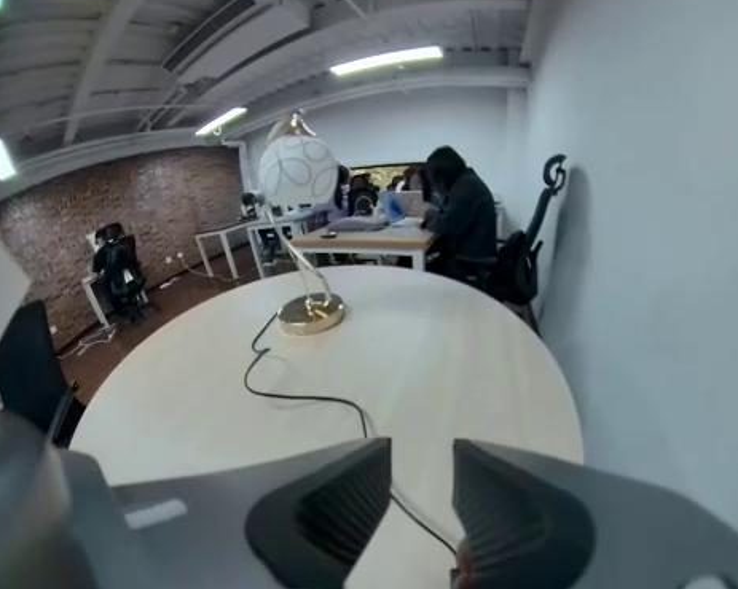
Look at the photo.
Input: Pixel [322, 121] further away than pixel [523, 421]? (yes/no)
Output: yes
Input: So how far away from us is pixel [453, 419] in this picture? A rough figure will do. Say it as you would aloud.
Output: twenty-six centimetres
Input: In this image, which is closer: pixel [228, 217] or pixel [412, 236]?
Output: pixel [412, 236]
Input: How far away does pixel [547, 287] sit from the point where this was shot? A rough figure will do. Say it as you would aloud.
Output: one hundred twenty-five centimetres
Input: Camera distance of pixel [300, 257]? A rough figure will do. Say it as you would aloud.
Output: fifty centimetres
